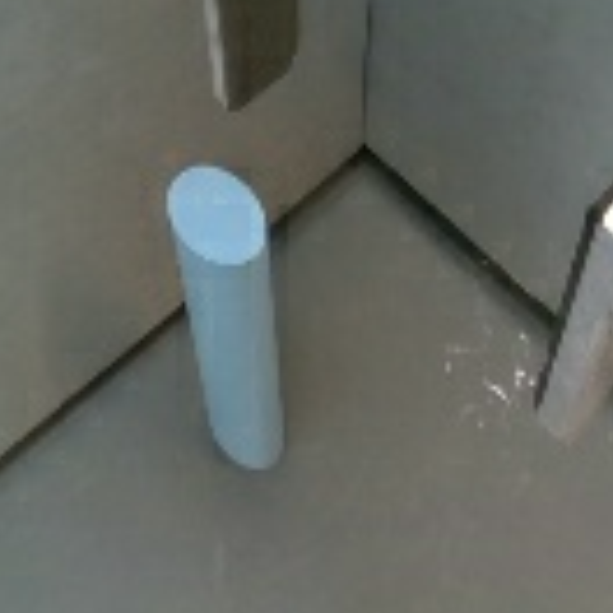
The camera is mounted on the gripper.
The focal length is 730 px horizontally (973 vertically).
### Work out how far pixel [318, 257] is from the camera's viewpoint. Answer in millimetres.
roughly 385 mm

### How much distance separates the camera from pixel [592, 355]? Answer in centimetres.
roughly 11.2 cm

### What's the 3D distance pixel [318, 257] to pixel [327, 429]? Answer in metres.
roughly 0.081 m

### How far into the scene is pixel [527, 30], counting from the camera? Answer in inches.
roughly 14.2 in

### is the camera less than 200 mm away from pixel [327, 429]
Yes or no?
no

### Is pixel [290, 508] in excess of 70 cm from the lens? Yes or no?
no

